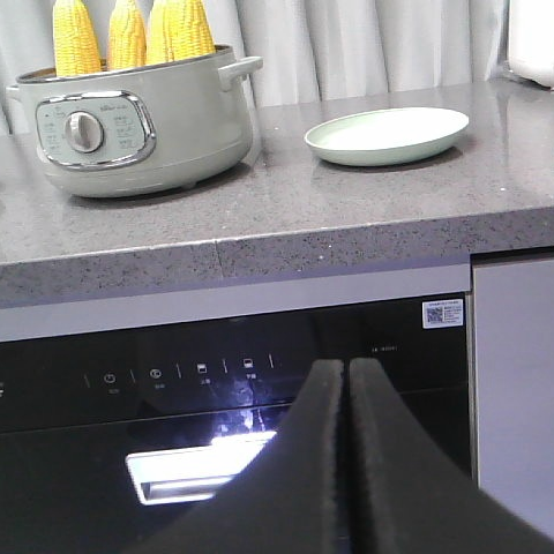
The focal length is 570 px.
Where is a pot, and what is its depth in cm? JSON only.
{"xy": [164, 126], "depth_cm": 58.4}
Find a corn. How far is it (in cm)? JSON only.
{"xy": [74, 37], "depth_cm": 67.2}
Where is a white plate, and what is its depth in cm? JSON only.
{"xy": [399, 135], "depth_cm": 73.3}
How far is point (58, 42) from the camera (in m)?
0.672
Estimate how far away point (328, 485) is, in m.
0.073
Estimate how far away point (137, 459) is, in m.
0.631
